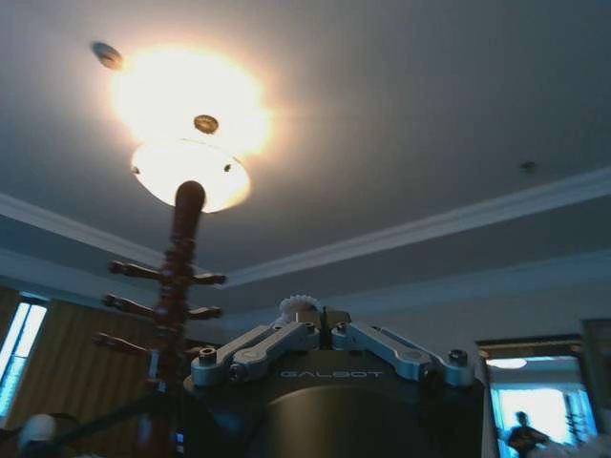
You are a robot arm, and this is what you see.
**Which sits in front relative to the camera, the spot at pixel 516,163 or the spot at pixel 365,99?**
spot at pixel 365,99

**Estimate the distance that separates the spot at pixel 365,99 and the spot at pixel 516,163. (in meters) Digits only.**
1.03

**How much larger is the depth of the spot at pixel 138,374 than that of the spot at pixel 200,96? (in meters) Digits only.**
2.97

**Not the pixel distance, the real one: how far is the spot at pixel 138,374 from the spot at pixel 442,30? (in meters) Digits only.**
5.05

